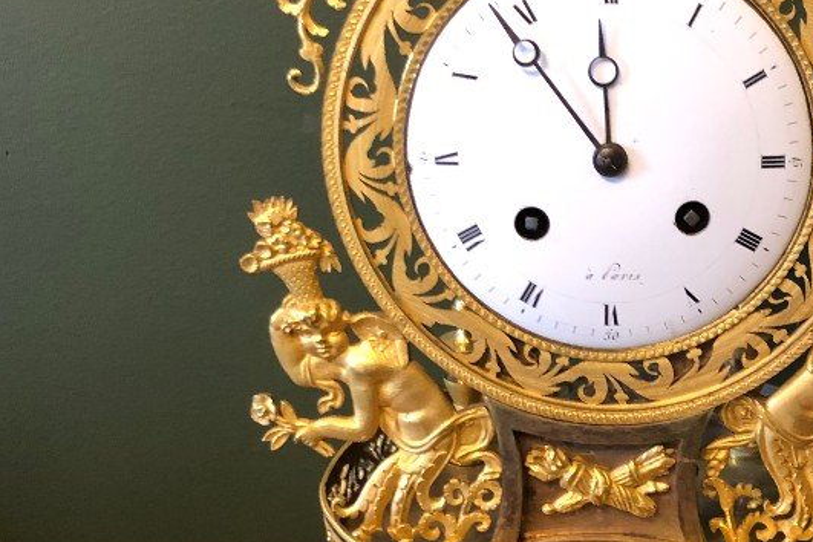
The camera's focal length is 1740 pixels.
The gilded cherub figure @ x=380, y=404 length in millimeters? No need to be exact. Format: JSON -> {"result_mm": 95}
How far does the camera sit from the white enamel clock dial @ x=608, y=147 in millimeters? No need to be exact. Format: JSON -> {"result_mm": 390}
